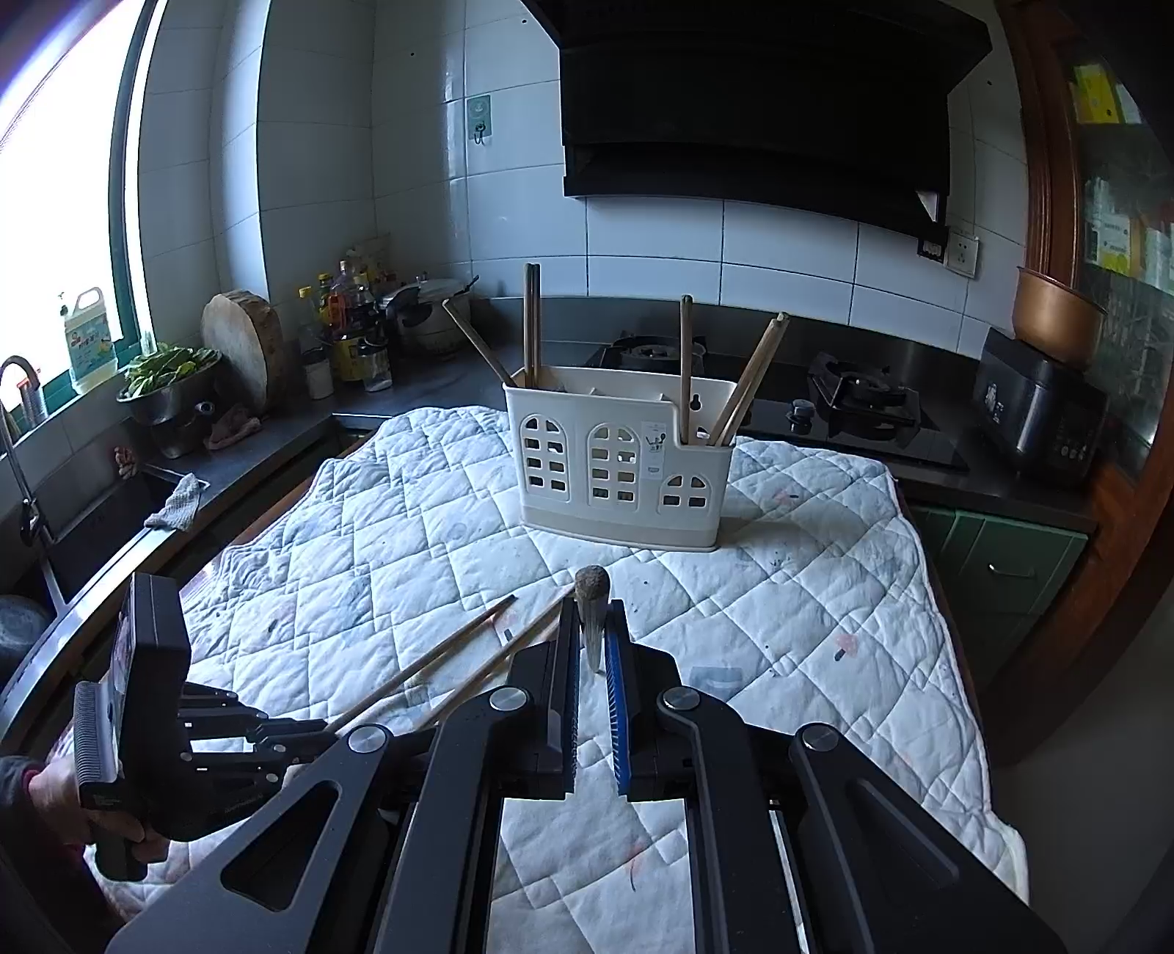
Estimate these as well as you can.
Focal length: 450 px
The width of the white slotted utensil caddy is 186 millimeters.
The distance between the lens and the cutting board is 666 millimeters.
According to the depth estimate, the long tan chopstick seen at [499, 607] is 350 millimeters from the camera.
